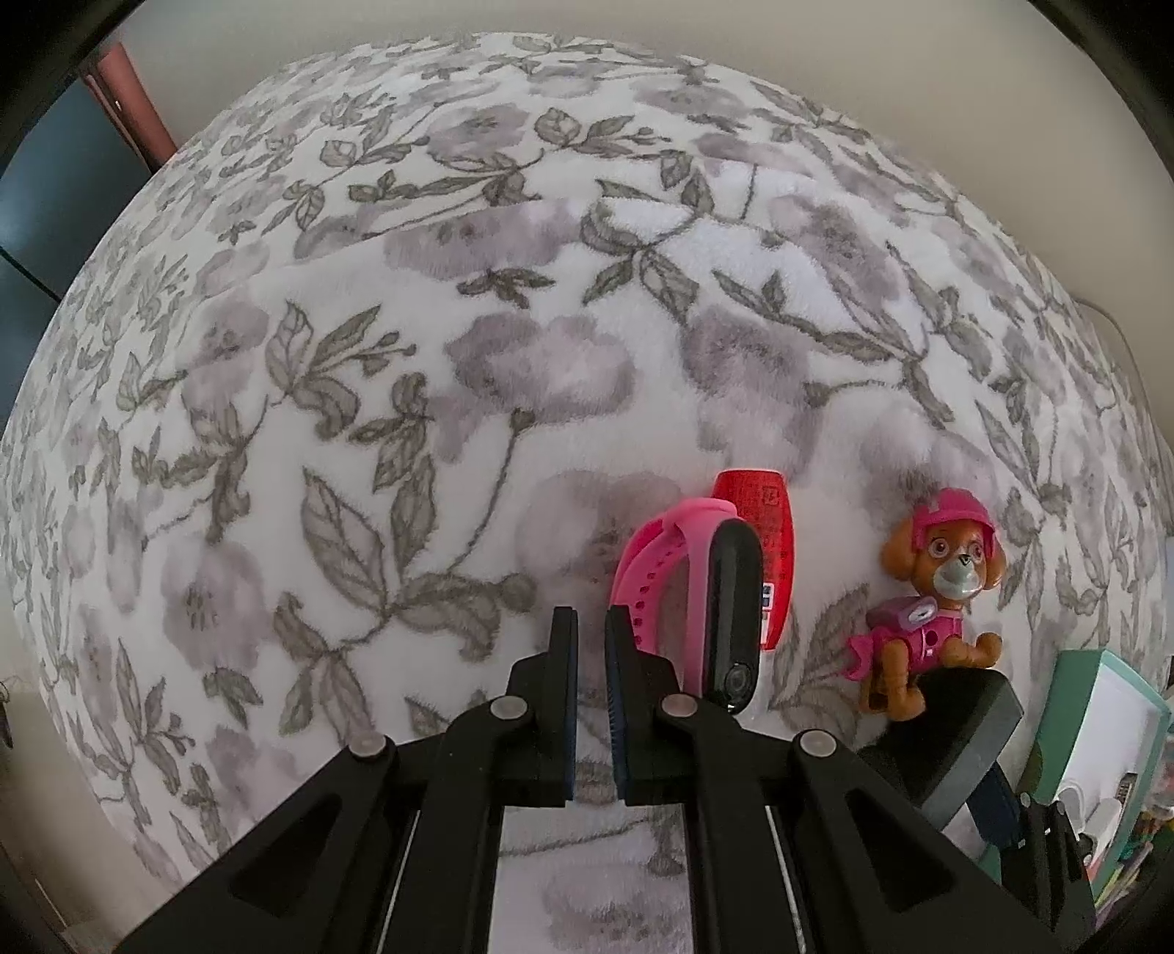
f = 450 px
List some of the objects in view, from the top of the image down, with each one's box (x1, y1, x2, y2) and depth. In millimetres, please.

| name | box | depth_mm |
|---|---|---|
| red plastic bottle | [712, 469, 795, 651] | 120 |
| toy dog figurine | [845, 489, 1006, 721] | 108 |
| pink fitness tracker | [610, 498, 763, 712] | 91 |

